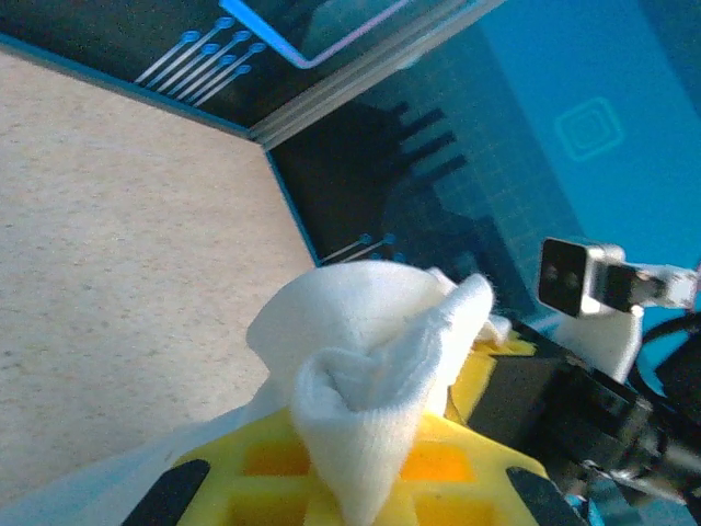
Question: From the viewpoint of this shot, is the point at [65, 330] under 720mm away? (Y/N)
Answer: Y

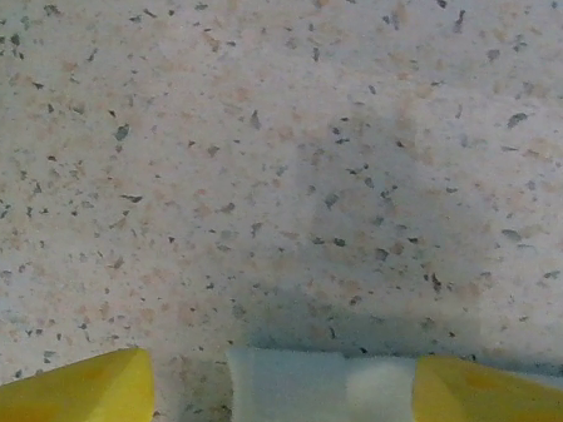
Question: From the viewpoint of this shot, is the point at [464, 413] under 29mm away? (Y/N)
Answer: N

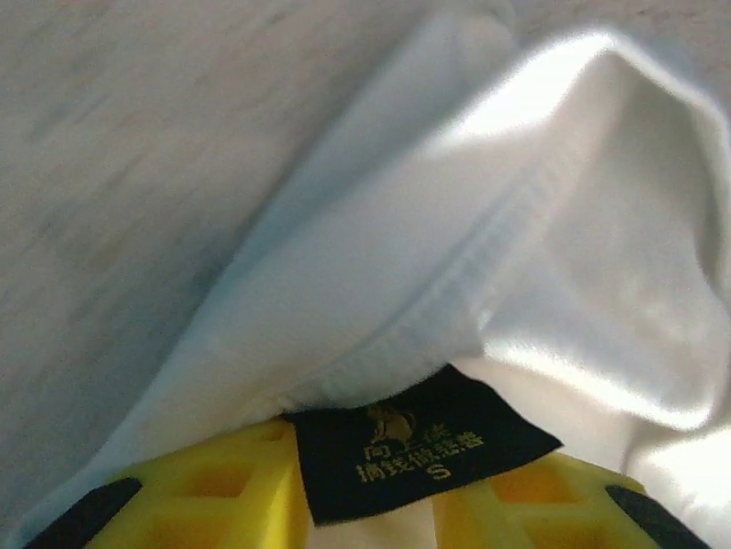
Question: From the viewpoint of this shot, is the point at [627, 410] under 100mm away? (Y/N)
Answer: N

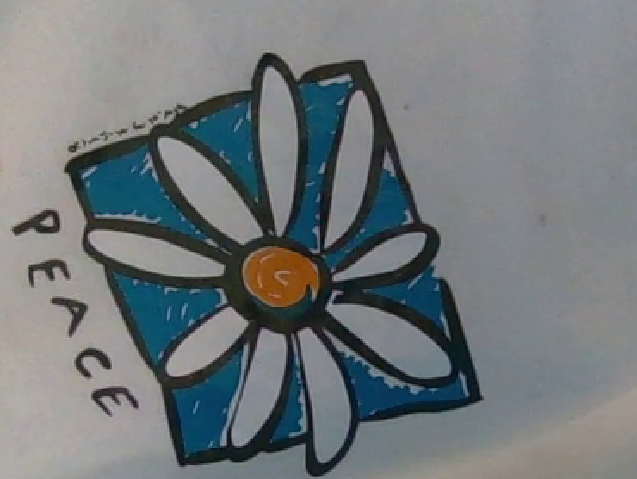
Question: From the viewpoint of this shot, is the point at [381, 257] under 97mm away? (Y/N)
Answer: N

